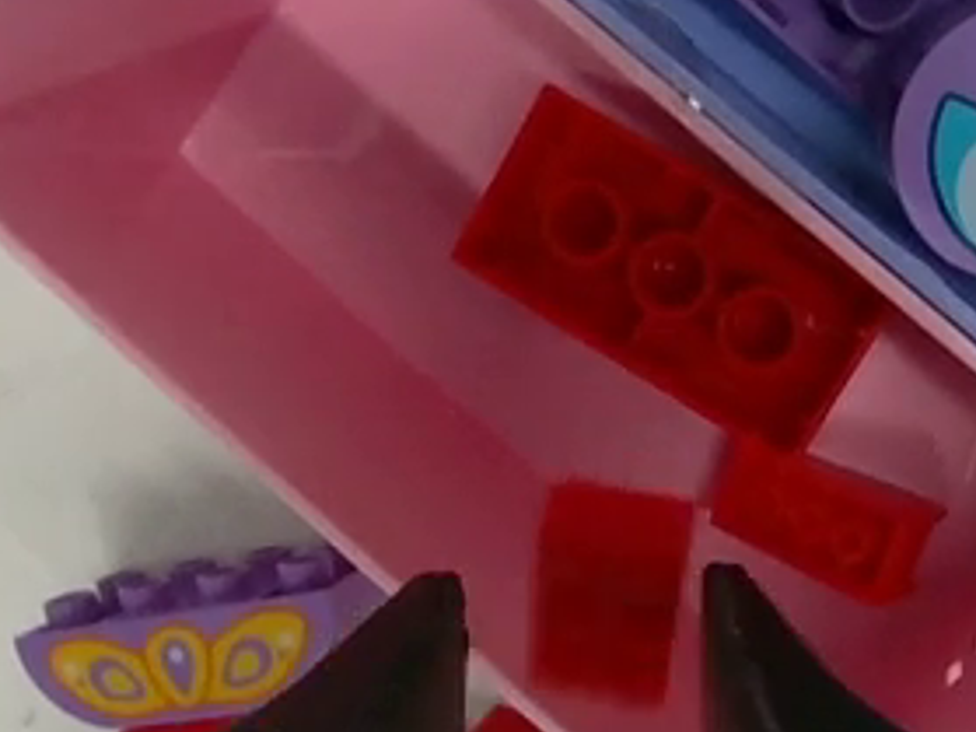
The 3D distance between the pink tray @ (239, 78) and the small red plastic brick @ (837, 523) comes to 13.1 cm.
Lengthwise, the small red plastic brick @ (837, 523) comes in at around 3.5 cm.
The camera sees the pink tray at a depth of 24.6 cm.
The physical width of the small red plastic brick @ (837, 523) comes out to 1.9 cm.
